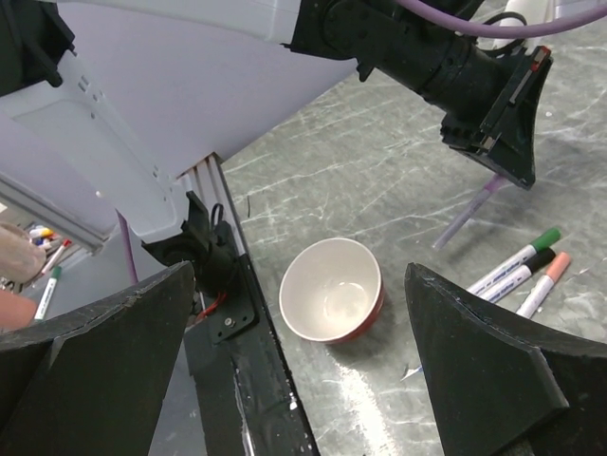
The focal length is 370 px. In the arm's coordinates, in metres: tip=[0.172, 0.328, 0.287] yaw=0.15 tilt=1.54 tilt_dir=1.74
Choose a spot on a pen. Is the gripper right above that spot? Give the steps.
Pen: at (561, 261)
Going straight down, the gripper lands at: (435, 409)
Error right in the image ≈ 0.144 m
Error up in the image ≈ 0.116 m
Image right, in the arm's axes = (cos(yaw), sin(yaw)) = (cos(0.15), sin(0.15)) = (0.989, 0.149)
Image up, in the arm's axes = (-sin(yaw), cos(yaw)) = (-0.149, 0.989)
Move = error right × image right + error up × image up = 0.144 × (0.989, 0.149) + 0.116 × (-0.149, 0.989) = (0.125, 0.136) m
New position = tip + move = (0.172, 0.328) + (0.125, 0.136) = (0.297, 0.464) m
Length of the move = √(0.125² + 0.136²) = 0.185 m
Lined up (within 0.02 m)? 0.185 ≥ 0.02, so no
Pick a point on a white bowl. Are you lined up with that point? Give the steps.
White bowl: at (332, 290)
Going straight down, the gripper lands at: (435, 409)
Error right in the image ≈ -0.092 m
Error up in the image ≈ 0.134 m
Image right, in the arm's axes = (cos(yaw), sin(yaw)) = (cos(0.15), sin(0.15)) = (0.989, 0.149)
Image up, in the arm's axes = (-sin(yaw), cos(yaw)) = (-0.149, 0.989)
Move = error right × image right + error up × image up = -0.092 × (0.989, 0.149) + 0.134 × (-0.149, 0.989) = (-0.111, 0.119) m
New position = tip + move = (0.172, 0.328) + (-0.111, 0.119) = (0.061, 0.447) m
Length of the move = √((-0.111)² + 0.119²) = 0.163 m
Lined up (within 0.02 m)? 0.163 ≥ 0.02, so no
